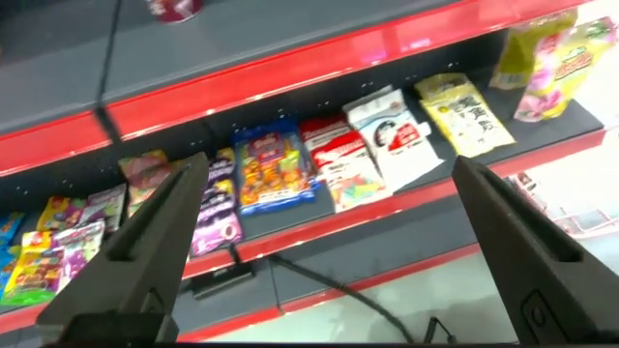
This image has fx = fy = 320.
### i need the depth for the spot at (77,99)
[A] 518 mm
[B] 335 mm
[B]

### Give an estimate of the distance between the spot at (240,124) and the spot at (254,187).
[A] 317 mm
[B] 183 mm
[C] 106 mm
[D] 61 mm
[B]

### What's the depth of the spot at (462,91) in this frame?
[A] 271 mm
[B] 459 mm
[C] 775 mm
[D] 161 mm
[C]

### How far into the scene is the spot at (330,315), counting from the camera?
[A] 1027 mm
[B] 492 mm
[A]

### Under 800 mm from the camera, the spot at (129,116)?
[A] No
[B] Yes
[B]

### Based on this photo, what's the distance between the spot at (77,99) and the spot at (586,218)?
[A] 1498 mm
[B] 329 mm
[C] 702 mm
[A]

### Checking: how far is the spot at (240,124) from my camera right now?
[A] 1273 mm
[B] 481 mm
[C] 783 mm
[C]

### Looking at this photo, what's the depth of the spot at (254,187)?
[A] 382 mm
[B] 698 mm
[B]

